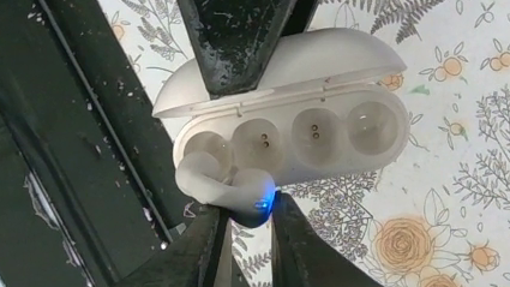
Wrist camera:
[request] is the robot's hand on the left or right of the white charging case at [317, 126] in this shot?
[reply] left
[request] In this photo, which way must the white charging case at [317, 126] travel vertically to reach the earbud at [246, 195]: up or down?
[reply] down
